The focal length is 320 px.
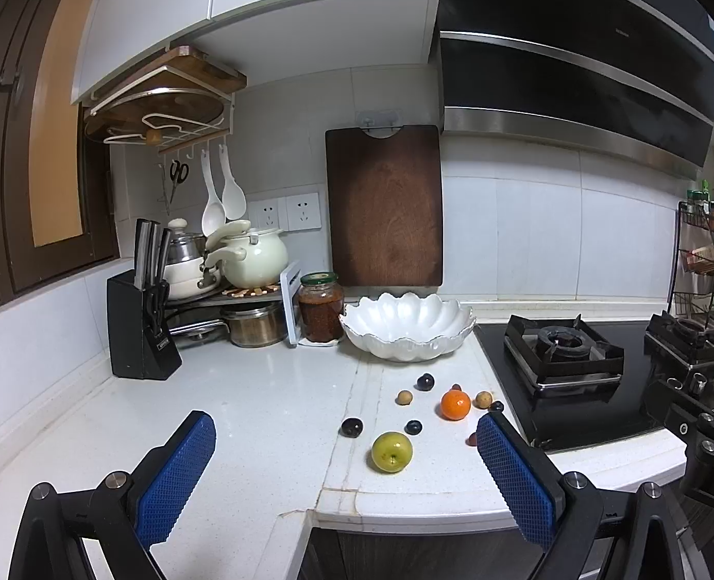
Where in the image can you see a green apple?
[392,452]

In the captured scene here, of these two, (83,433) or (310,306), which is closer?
(83,433)

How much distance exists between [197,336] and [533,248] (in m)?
0.916

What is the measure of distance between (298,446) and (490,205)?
2.201 feet

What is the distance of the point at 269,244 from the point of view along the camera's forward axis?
26.91 inches

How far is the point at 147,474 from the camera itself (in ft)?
0.202

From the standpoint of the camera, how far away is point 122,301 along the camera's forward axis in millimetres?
502

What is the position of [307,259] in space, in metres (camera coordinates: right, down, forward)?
(-0.128, -0.079, 0.810)

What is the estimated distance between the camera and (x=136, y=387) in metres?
0.523

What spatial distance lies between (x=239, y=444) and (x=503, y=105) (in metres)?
0.783

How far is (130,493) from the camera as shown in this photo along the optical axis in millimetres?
53

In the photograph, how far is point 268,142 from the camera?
28.89 inches

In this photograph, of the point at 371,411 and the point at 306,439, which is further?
the point at 371,411

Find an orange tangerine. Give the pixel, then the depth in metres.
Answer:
[455, 404], 0.404 metres

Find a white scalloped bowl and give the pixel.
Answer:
(409,331)

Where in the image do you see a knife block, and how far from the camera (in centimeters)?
(141, 328), 51.4 centimeters

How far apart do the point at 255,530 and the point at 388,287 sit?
639 millimetres

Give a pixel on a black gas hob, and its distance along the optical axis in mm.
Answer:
[576, 375], 433 mm

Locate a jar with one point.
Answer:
(321,308)

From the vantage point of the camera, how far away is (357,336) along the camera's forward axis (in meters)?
0.579

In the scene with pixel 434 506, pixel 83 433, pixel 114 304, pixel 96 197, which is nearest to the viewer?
pixel 434 506

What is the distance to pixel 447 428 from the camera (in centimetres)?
39.4

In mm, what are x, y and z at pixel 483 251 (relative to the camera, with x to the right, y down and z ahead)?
(316, -101, 747)
